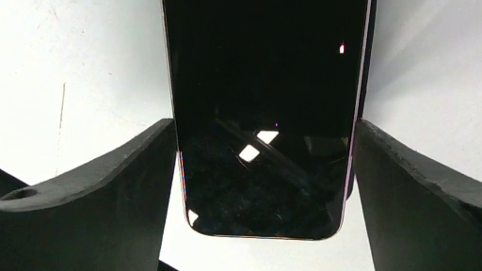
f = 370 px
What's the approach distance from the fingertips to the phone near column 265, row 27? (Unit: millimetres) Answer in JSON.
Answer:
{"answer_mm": 19}
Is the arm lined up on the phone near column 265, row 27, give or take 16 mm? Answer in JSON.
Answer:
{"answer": false}
